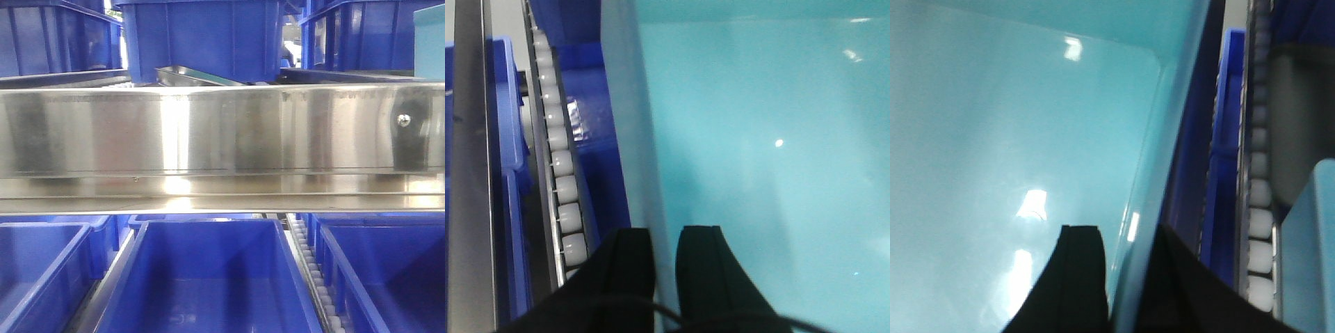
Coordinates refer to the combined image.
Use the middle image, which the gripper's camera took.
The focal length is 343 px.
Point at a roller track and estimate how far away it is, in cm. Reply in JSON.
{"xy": [559, 180], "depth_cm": 42.0}
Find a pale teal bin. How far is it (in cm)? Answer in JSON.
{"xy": [758, 173], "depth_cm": 21.6}
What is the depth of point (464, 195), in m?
0.333
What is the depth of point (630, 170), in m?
0.164
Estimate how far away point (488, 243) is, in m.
0.312
